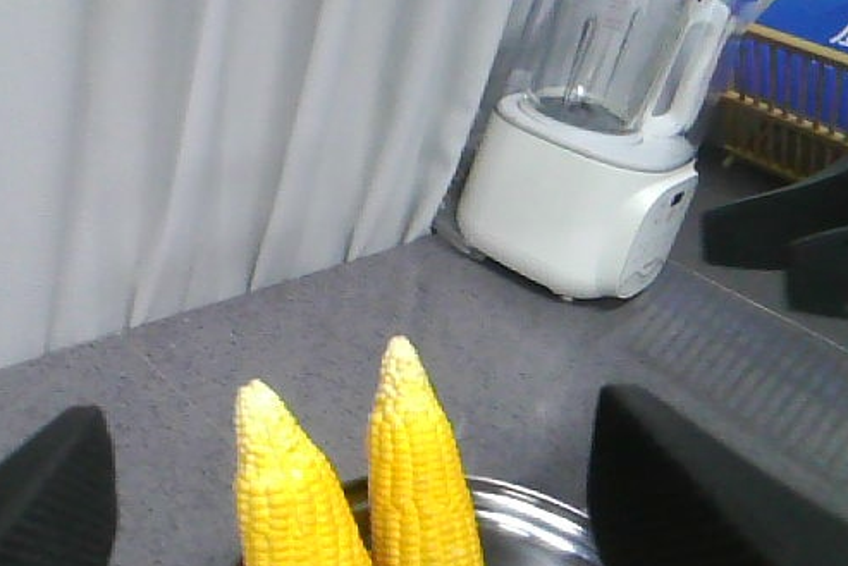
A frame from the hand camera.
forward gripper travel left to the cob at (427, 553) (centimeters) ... 18.0
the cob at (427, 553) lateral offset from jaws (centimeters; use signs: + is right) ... 3.5
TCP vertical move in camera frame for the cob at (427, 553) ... down
